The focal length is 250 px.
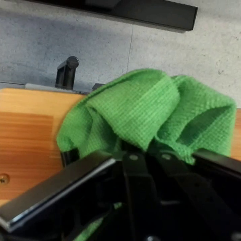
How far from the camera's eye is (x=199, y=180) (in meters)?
0.101

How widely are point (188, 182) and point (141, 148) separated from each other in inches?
1.75

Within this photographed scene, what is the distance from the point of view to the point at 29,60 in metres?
0.679

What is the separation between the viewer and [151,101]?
14.2 cm

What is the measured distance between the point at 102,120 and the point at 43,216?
7.8 centimetres

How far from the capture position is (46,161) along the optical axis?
0.556 feet

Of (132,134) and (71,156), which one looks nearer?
(132,134)

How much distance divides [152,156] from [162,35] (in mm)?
723

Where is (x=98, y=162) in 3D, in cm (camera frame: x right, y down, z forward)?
(-1.1, 2.0, 11.7)

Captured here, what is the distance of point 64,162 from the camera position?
6.46 inches

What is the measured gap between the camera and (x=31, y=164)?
0.547 feet

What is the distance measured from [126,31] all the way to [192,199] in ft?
2.386

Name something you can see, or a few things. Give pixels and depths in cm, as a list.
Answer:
- towel [137,107]: 13.9 cm

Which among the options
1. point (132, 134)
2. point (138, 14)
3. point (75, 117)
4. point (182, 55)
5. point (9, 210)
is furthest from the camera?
point (182, 55)

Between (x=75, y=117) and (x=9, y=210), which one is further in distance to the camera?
(x=75, y=117)

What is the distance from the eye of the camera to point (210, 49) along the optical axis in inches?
33.13

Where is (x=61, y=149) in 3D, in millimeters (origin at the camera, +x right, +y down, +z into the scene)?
(-40, 20, 164)

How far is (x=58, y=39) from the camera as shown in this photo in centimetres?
69.5
